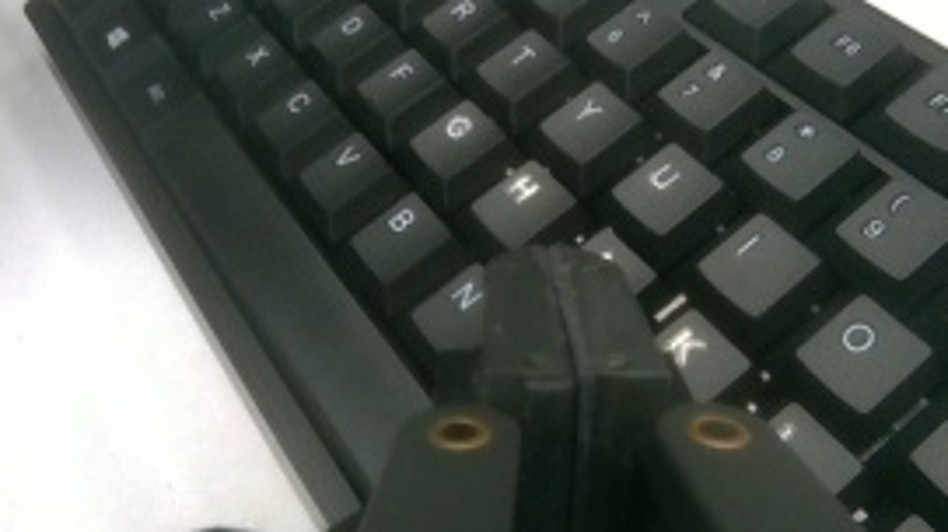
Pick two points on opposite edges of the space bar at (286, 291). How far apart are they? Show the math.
Real size ≈ 1.6 cm
Edge pixels: (247, 317), (326, 266)
Apparent size = √((326 − 247)² + (317 − 266)²) = 94 px
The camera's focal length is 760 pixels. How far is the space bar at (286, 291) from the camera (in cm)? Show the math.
Depth = focal length × real size / apparent size = 760 × 1.6 / 94 = 12.9 cm
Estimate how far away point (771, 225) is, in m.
0.115
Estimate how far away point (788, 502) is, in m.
0.059
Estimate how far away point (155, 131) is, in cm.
15.6
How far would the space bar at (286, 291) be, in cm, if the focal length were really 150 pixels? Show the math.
Depth = focal length × real size / apparent size = 150 × 1.6 / 94 = 2.6 cm
